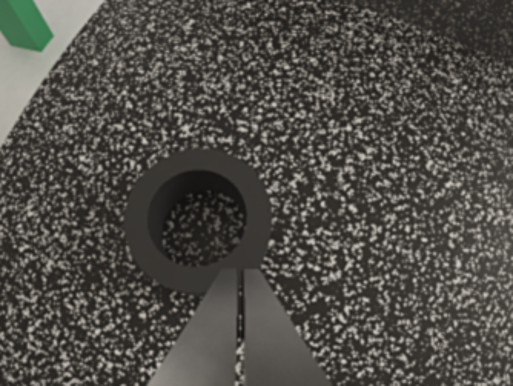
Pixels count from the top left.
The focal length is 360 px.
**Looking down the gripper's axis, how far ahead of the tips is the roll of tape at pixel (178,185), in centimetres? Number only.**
13.9

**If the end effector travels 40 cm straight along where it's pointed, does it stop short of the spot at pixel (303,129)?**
No

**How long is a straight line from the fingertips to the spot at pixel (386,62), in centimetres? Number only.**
32.4

